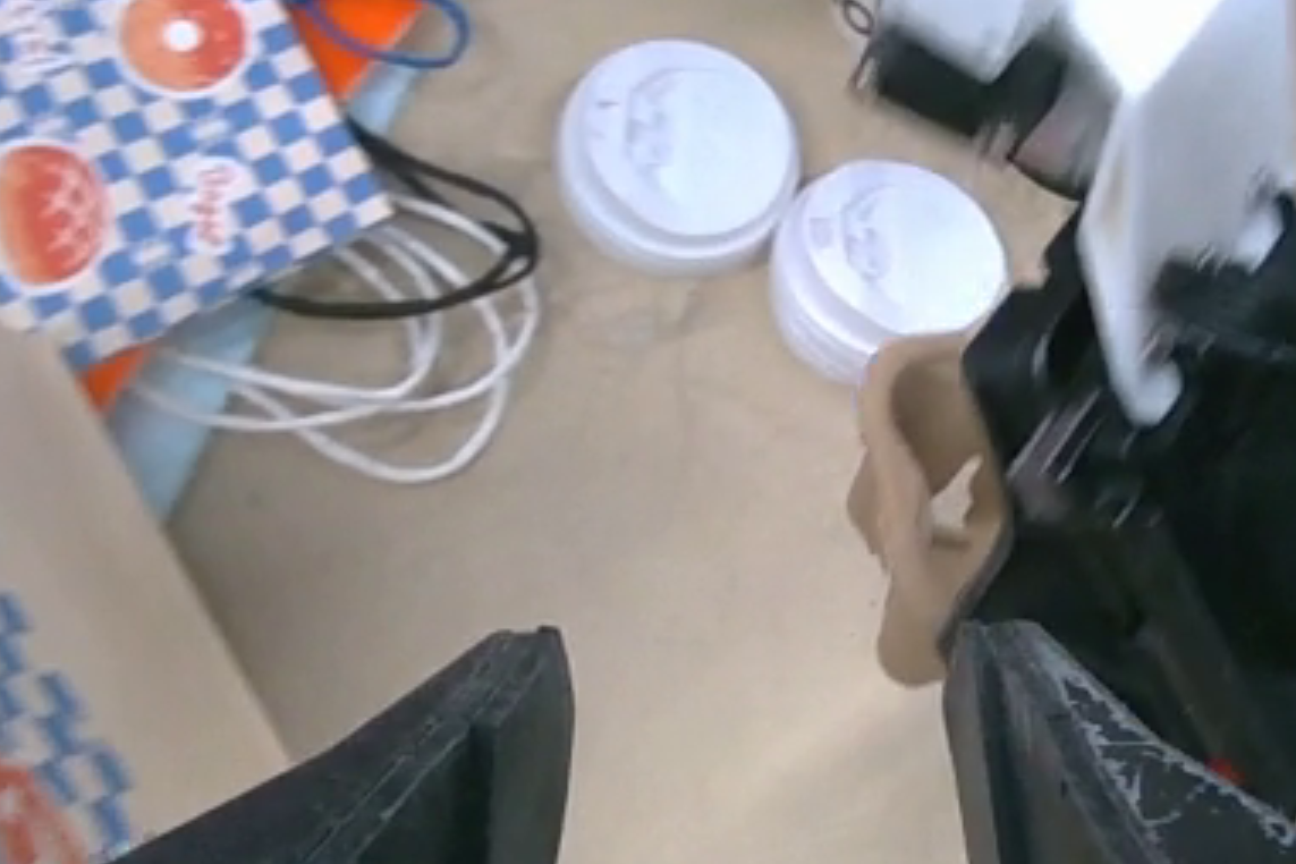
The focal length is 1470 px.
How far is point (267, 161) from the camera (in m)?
0.505
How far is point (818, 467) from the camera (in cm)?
53.0
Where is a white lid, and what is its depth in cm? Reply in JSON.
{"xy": [678, 154], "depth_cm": 53.7}
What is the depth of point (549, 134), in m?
0.562
